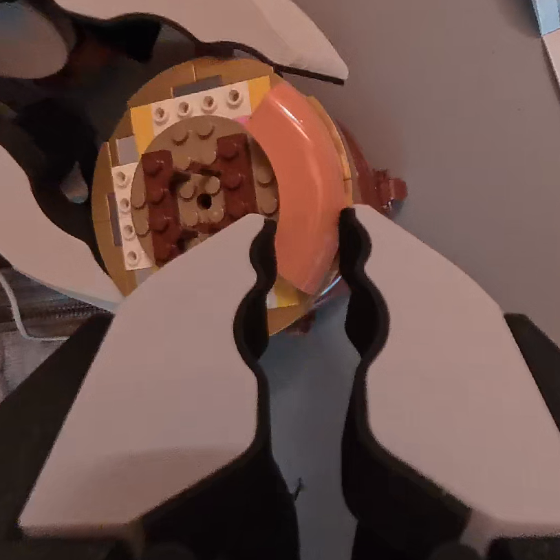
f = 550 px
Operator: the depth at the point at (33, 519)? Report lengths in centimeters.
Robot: Close to 6.6 centimeters.
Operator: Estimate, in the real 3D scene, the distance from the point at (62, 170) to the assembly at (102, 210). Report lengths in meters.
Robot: Roughly 0.044 meters.
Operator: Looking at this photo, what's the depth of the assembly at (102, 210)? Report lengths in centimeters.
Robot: 17.6 centimeters.
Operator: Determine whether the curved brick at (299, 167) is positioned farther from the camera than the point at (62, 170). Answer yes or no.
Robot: No
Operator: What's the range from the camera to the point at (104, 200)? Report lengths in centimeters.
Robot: About 17.5 centimeters.
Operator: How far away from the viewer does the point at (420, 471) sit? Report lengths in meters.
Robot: About 0.068 meters.
